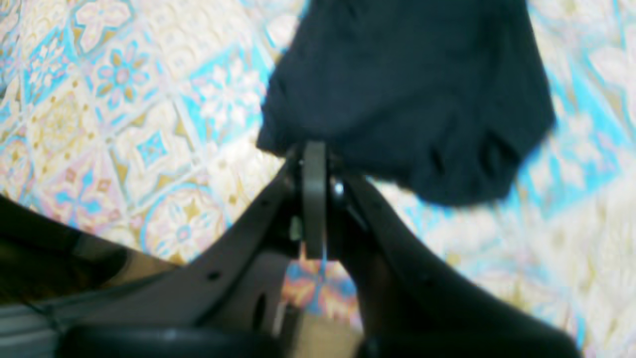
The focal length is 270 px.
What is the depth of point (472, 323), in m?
0.05
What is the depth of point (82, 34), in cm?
28.9
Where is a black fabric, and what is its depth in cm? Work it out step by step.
Pixel: (409, 82)
Opposite edges: (264, 102), (550, 102)
Span in the image = 550 − 264 = 286 px
Actual span ≈ 20.9 cm
Distance = focal length × actual span / span in the image = 270 × 20.9 / 286 = 19.7 cm
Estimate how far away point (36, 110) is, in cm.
28.6
